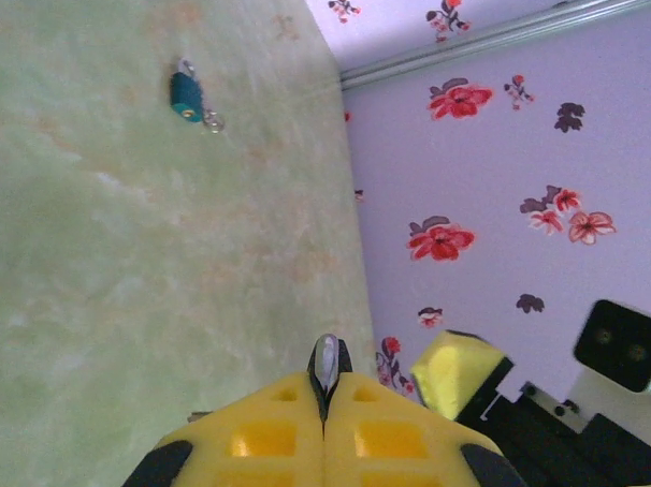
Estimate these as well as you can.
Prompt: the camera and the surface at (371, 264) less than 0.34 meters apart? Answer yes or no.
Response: no

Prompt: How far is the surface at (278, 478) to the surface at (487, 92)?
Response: 855 millimeters

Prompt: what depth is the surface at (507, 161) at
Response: 758 millimeters

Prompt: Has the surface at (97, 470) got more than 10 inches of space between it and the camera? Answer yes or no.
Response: no

